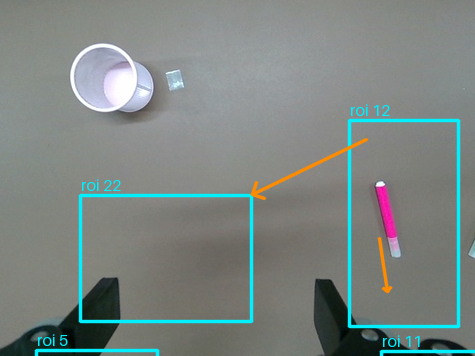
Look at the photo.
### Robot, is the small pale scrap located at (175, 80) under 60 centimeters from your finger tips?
yep

